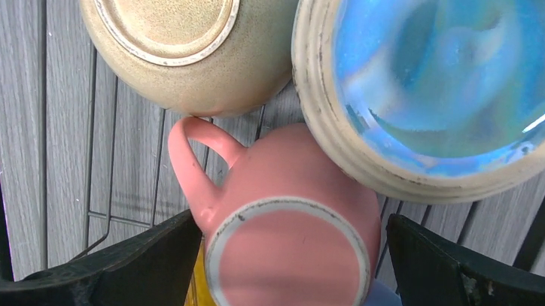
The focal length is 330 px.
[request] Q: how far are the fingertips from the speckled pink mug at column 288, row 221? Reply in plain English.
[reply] From the end effector fingertips to the speckled pink mug at column 288, row 221 it is 1.7 in.
